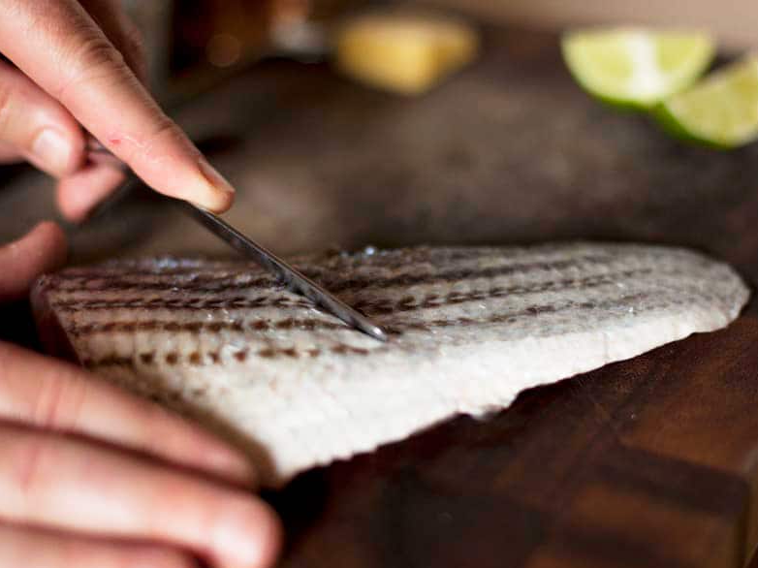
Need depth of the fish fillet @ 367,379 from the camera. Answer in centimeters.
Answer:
Roughly 41.7 cm.
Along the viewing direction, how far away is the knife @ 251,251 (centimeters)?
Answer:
Roughly 46.1 cm.
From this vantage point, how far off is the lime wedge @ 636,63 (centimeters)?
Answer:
Roughly 59.5 cm.
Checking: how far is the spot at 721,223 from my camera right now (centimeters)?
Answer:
Roughly 53.5 cm.
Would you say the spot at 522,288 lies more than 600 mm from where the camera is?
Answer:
No.
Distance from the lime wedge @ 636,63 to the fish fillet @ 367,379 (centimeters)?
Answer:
Roughly 23.4 cm.
